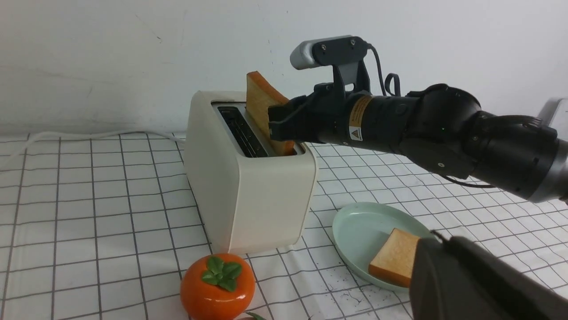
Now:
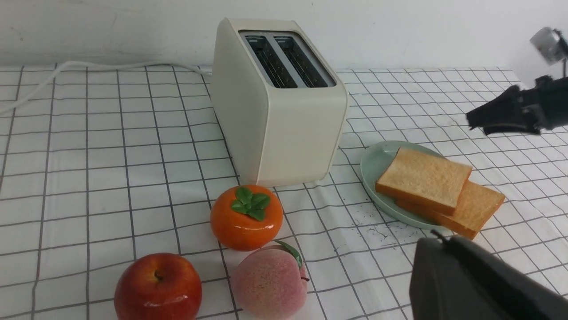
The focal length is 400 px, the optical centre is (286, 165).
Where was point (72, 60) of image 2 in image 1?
[45, 130]
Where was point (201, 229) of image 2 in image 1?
[171, 302]
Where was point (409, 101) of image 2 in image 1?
[378, 162]
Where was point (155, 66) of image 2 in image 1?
[129, 134]
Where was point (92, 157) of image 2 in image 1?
[61, 228]
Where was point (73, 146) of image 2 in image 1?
[41, 218]
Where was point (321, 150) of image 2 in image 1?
[292, 216]
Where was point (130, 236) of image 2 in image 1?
[97, 312]
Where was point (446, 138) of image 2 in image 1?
[414, 198]
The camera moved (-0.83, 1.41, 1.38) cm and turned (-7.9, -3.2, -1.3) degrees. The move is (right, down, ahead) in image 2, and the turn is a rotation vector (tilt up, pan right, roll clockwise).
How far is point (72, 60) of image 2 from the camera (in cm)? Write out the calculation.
Same point in image 1: (45, 130)
Lens distortion: small
With the camera's turn undone = (45, 130) rotated by (7.9, 3.2, 1.3) degrees = (71, 70)
Parallax in y = 70 - 60 = 10 px
Pixels from centre = 70 - 165 = -95 px
Depth = (focal length × move down - pixels from centre × move ahead) / parallax = (400 × 1.41 - (-95) × 1.38) / 10 = (564 - (-131.1)) / 10 = 695.1 / 10 = 69.5 cm
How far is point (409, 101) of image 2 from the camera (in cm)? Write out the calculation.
Same point in image 1: (378, 162)
Lens distortion: small
With the camera's turn undone = (378, 162) rotated by (7.9, 3.2, 1.3) degrees = (404, 108)
Parallax in y = 108 - 101 = 7 px, too small to triangulate
Depth ≈ 86.5 cm
